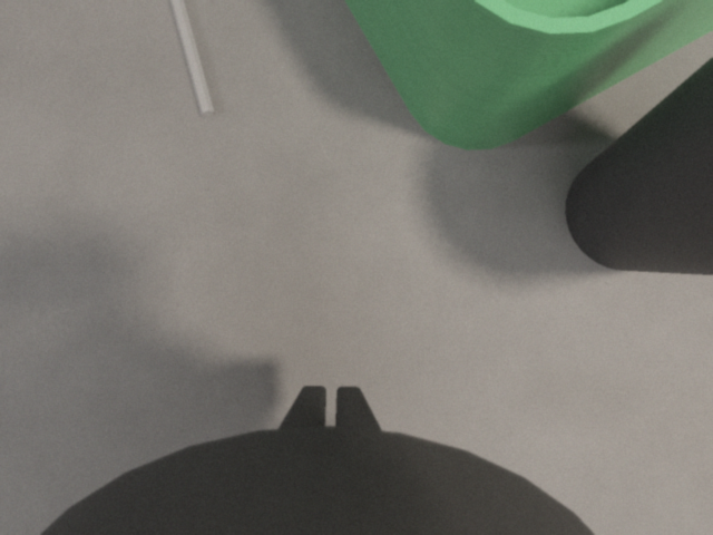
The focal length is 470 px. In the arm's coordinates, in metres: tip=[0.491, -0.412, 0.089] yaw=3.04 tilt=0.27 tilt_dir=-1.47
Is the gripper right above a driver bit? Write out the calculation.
Driver bit: at (192, 57)
Going straight down, the gripper lands at: (339, 379)
Gap right in the image ≈ -0.062 m
Gap up in the image ≈ 0.124 m
Image right, in the arm's axes = (cos(yaw), sin(yaw)) = (cos(3.04), sin(3.04)) = (-0.995, 0.101)
Image up, in the arm's axes = (-sin(yaw), cos(yaw)) = (-0.101, -0.995)
Move = gap right · image right + gap up · image up = -0.062 · (-0.995, 0.101) + 0.124 · (-0.101, -0.995) = (0.049, -0.130) m
Goal = tip + move = (0.491, -0.412) + (0.049, -0.130) = (0.540, -0.542) m
Length of the move = √(0.049² + (-0.130)²) = 0.139 m
Lined up (within 0.02 m)? 0.139 ≥ 0.02, so no
